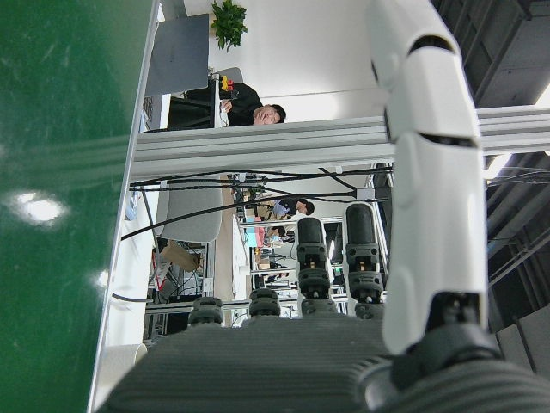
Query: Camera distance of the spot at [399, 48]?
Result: Maybe 3.6 inches.
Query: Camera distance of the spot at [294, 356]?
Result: Maybe 3.4 inches.
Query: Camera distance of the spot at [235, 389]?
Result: Maybe 2.9 inches.
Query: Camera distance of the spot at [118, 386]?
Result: Maybe 3.0 inches.
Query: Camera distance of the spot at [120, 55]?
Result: Maybe 14.1 inches.
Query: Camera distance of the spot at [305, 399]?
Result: Maybe 2.8 inches.
